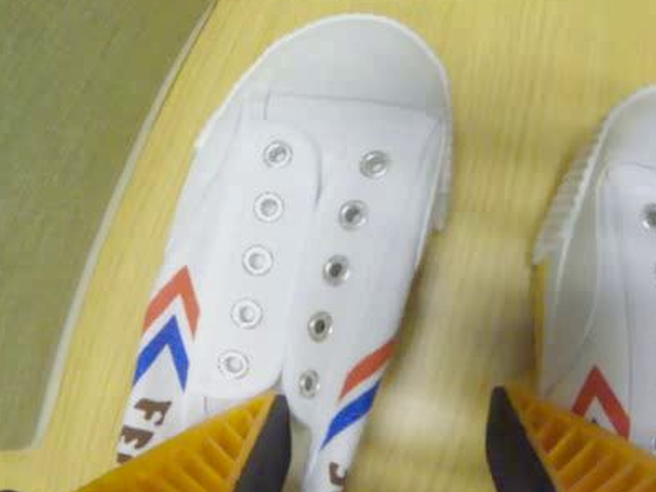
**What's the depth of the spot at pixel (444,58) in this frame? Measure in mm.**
About 205 millimeters.

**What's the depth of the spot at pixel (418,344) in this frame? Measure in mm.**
About 179 millimeters.

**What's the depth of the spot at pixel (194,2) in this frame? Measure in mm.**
About 211 millimeters.

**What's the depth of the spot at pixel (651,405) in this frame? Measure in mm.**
About 122 millimeters.

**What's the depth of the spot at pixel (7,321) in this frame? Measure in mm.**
About 164 millimeters.

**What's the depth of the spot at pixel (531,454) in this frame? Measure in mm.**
About 107 millimeters.

